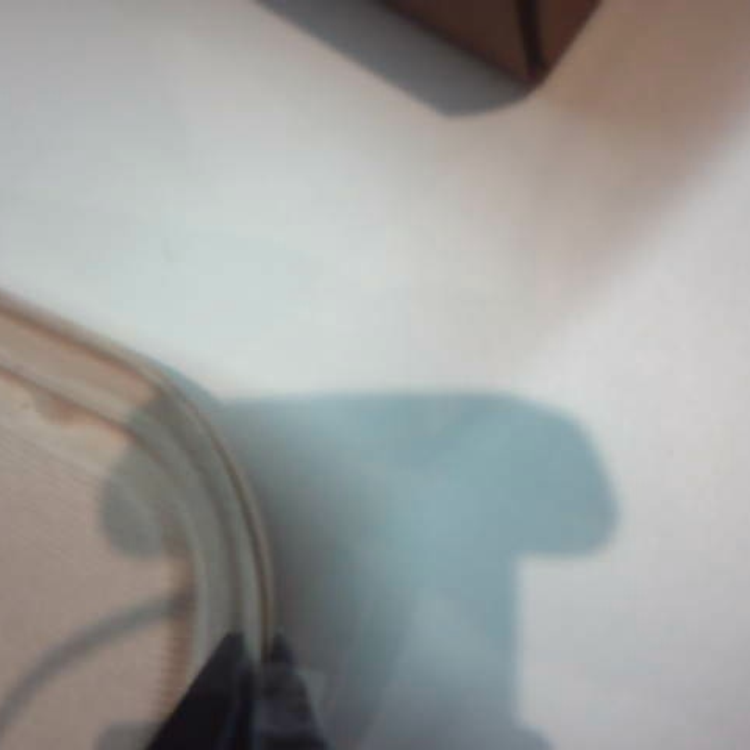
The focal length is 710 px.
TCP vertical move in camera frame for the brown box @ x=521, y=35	Up.
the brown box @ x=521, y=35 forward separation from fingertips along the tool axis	5.9 cm.
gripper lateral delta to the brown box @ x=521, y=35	3.9 cm to the right.
